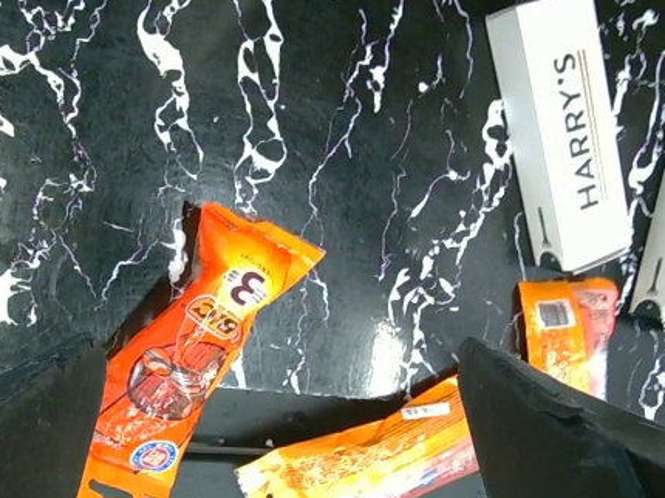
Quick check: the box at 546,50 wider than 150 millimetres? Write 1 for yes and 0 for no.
0

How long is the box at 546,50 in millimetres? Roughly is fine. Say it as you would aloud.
one hundred sixty-seven millimetres

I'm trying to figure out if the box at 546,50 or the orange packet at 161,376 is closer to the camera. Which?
the orange packet

